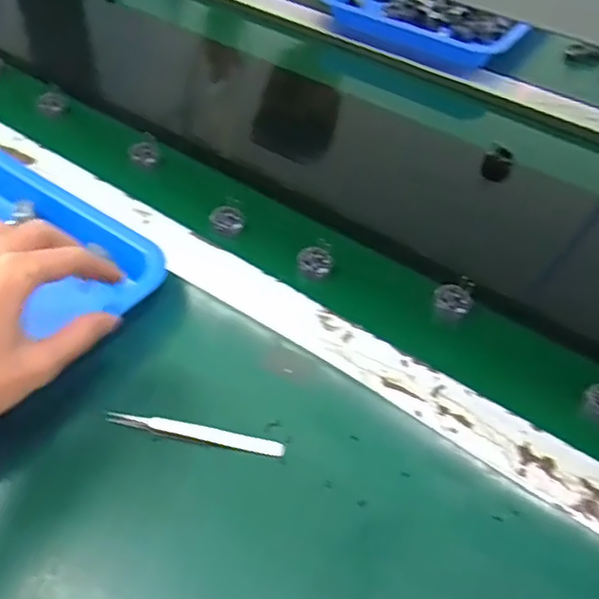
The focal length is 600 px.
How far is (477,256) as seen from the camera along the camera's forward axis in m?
1.106

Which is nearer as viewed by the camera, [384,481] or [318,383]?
[384,481]

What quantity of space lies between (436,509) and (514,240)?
2.687ft

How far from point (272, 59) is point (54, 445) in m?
1.124

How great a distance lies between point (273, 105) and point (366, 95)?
249mm

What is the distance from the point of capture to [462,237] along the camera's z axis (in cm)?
110.9

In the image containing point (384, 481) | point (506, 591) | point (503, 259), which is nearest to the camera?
point (506, 591)

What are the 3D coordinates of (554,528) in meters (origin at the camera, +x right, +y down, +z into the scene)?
(0.152, 0.136, 0.356)

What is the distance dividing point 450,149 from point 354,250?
526 millimetres

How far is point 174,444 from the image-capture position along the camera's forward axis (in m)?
0.379

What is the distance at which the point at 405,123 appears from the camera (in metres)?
1.122

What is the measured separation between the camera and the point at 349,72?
1244 mm

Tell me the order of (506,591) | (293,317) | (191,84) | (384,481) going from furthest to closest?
(191,84)
(293,317)
(384,481)
(506,591)

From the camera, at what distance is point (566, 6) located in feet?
3.493

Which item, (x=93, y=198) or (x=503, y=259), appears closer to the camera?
(x=93, y=198)

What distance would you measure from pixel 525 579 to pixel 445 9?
2.464ft

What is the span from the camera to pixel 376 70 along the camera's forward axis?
1189 mm

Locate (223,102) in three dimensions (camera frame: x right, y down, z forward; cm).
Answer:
(-17.7, -46.0, 139.8)

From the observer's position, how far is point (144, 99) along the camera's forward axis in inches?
76.08

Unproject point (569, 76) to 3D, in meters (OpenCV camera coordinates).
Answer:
(0.364, -0.302, 0.809)

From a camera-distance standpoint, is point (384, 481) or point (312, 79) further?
point (312, 79)

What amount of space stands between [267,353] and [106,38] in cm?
166.6

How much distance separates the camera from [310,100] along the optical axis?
1.386 meters
